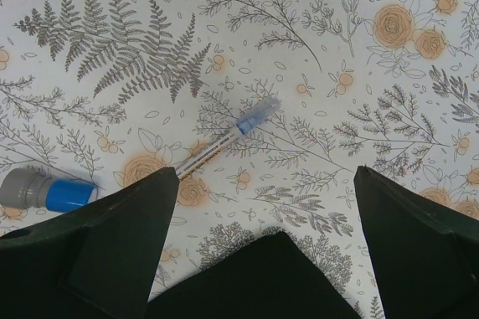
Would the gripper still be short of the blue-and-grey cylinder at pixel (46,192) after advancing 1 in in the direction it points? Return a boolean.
True
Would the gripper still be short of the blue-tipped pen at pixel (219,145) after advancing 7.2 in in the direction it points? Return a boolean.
False
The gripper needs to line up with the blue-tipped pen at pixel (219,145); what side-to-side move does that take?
Left: 41 mm
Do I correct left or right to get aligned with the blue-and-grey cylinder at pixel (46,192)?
Left
